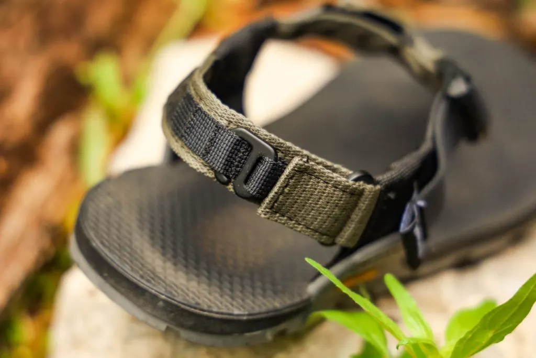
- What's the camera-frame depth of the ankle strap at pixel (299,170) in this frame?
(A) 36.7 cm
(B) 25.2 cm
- (B) 25.2 cm
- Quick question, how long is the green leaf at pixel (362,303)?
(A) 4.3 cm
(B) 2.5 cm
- (A) 4.3 cm
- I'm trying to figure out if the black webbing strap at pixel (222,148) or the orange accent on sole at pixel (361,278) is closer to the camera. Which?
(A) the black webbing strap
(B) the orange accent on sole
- (A) the black webbing strap
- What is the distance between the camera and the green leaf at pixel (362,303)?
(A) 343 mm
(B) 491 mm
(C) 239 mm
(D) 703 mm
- (C) 239 mm
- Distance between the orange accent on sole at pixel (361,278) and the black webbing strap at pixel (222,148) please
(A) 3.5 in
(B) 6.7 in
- (A) 3.5 in
